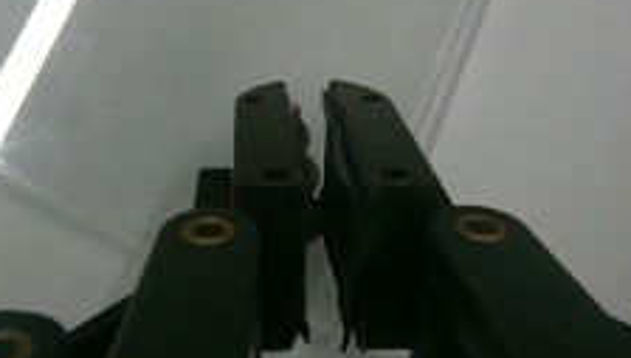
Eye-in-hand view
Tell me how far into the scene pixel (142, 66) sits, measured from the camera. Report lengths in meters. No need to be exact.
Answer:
0.12 meters
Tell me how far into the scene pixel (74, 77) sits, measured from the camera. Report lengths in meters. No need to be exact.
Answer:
0.11 meters
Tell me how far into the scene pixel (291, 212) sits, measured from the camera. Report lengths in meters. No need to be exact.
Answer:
0.08 meters
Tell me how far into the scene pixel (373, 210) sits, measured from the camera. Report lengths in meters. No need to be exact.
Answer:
0.08 meters
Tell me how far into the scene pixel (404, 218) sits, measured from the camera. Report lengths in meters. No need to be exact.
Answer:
0.08 meters
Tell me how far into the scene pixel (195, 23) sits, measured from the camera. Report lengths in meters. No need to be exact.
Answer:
0.12 meters
